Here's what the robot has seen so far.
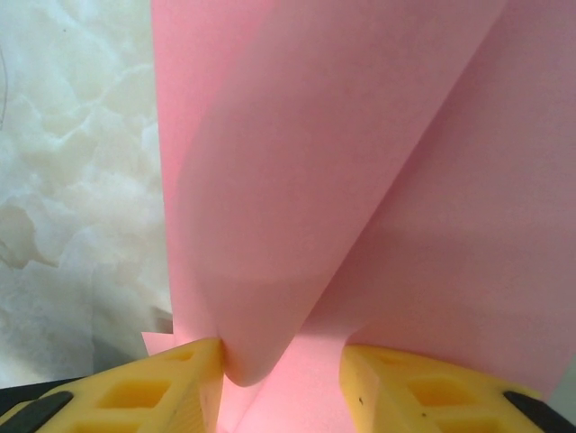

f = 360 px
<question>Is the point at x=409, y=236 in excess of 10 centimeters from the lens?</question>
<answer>no</answer>
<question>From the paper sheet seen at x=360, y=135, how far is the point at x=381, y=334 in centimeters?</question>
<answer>4.5 centimeters or so.</answer>
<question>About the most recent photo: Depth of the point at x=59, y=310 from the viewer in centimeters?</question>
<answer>Estimated at 14.4 centimeters.</answer>
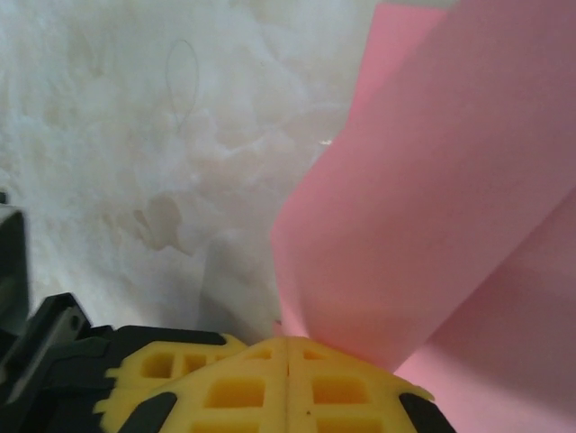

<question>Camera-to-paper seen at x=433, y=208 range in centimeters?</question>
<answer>Roughly 8.5 centimeters from the viewpoint.</answer>
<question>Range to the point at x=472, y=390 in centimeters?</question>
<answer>9.0 centimeters, roughly.</answer>
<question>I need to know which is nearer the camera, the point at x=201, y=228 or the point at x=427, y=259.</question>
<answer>Going with the point at x=427, y=259.</answer>
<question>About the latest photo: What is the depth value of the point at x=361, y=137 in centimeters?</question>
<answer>About 9.1 centimeters.</answer>
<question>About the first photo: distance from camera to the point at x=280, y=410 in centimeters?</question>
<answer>10.6 centimeters.</answer>
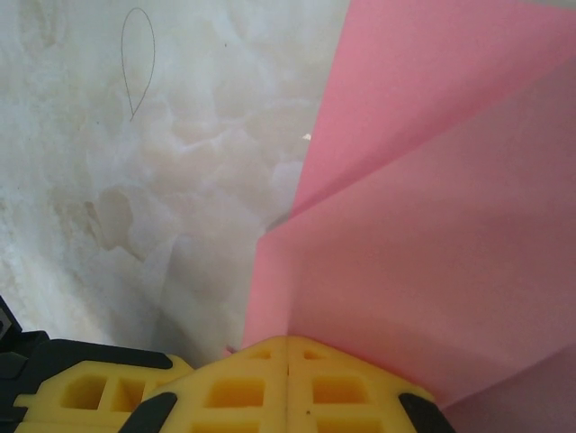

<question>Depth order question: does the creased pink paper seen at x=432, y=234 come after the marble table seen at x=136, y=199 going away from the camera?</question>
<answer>no</answer>
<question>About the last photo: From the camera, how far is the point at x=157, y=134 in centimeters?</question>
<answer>Approximately 11.0 centimeters.</answer>
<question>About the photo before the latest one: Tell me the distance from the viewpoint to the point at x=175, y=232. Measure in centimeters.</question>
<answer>I'd say 15.5 centimeters.</answer>
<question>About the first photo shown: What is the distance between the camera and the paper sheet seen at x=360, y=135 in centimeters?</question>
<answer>Somewhere near 6.5 centimeters.</answer>
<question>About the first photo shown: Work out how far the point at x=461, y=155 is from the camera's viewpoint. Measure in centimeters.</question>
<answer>Roughly 6.1 centimeters.</answer>
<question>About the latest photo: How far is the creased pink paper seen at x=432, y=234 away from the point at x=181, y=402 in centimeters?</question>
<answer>approx 5.4 centimeters</answer>
